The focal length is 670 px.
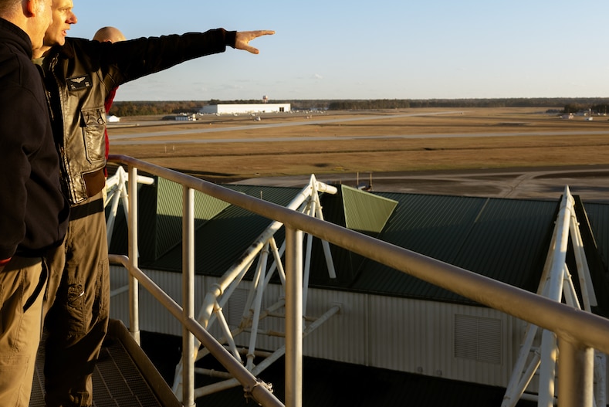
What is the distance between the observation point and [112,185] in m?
18.3

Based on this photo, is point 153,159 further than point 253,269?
Yes

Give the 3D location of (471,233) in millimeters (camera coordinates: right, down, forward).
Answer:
(4890, 875, 19684)

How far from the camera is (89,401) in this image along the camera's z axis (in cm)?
369

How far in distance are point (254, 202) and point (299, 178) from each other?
56960mm

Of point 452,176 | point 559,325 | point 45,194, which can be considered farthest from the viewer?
point 452,176

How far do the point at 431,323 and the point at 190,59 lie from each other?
14.0 meters

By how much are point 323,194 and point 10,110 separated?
18.2 m

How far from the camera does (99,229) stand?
3607 millimetres

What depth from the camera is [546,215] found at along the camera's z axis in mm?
20453

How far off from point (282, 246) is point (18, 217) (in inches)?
651

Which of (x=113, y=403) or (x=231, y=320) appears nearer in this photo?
(x=113, y=403)

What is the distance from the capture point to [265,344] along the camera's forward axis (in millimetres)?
18284

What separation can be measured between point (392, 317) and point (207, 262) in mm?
5780

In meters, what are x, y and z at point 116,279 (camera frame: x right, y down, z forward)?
(-5.62, 2.27, 20.01)

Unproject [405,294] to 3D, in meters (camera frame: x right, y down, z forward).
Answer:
(2.52, 2.27, 16.82)

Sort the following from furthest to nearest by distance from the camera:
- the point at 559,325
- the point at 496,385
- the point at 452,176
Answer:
the point at 452,176
the point at 496,385
the point at 559,325

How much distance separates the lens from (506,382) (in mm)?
16094

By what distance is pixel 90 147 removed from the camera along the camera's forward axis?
10.9 ft

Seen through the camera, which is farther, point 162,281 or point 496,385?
point 162,281

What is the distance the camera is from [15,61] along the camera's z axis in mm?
2549

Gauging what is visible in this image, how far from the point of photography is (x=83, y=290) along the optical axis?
3.52 m

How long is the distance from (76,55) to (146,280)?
161 cm
